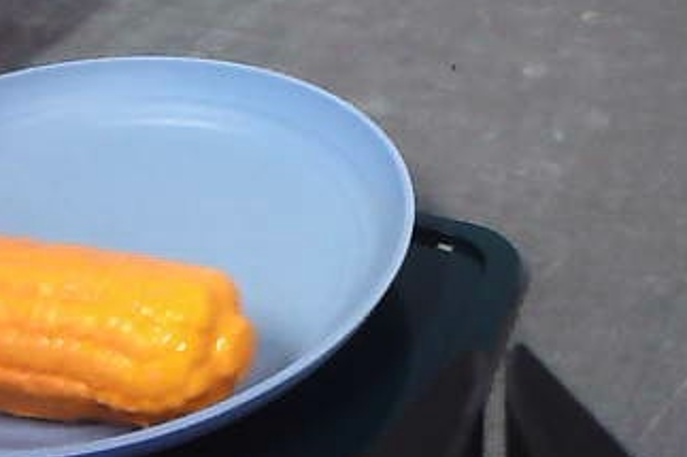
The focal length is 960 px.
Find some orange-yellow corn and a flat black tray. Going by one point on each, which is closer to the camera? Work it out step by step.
Orange-yellow corn: pixel (15, 326), depth ≈ 24.2 cm
Flat black tray: pixel (432, 341), depth ≈ 30.6 cm
Comparison: 24.2 < 30.6
Closer: orange-yellow corn
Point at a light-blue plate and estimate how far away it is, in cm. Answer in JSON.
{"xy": [177, 158], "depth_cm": 37.1}
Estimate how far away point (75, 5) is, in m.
0.51
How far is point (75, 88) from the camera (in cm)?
37.8
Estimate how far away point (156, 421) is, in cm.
24.1
